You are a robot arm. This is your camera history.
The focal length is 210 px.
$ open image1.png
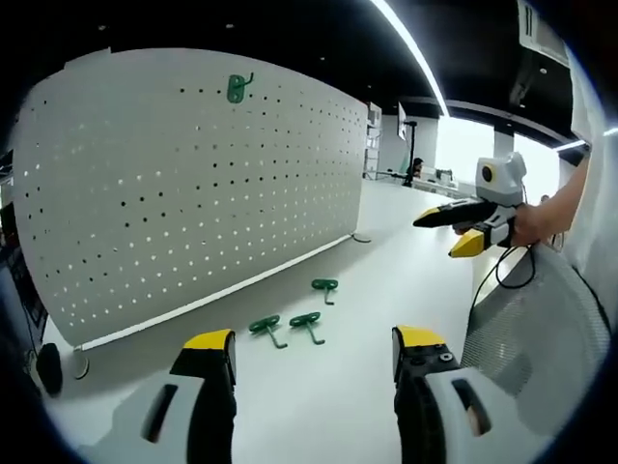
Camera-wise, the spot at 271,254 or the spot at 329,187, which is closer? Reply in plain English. In this photo, of the spot at 271,254 and the spot at 329,187, the one closer to the camera is the spot at 271,254.
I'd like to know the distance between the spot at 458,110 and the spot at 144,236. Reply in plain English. The distance separating the spot at 458,110 and the spot at 144,236 is roughly 587.5cm.
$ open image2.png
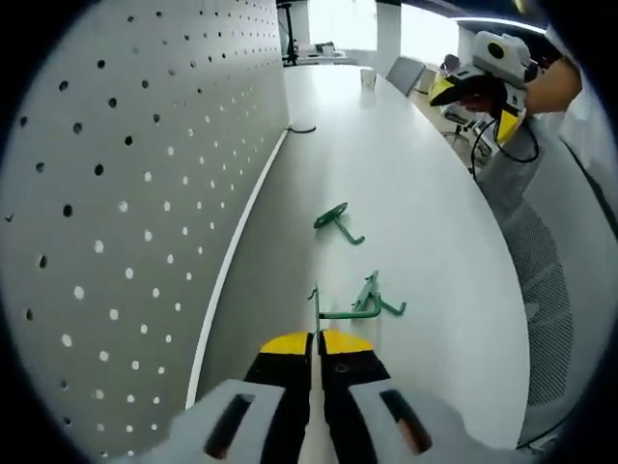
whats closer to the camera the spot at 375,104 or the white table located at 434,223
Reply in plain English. Between the white table located at 434,223 and the spot at 375,104, the nearer to the camera turns out to be the white table located at 434,223.
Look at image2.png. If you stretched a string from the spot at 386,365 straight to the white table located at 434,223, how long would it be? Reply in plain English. The direct distance between the spot at 386,365 and the white table located at 434,223 works out to 17.2cm.
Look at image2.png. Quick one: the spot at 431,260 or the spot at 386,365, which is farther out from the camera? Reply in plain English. Of the spot at 386,365 and the spot at 431,260, the camera is farther from the spot at 431,260.
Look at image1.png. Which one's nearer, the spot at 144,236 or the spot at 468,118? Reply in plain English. When the spot at 144,236 and the spot at 468,118 are compared by distance to the camera, the closer is the spot at 144,236.
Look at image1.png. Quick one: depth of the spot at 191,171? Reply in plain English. Measured from the camera, the spot at 191,171 is 21.6cm away.
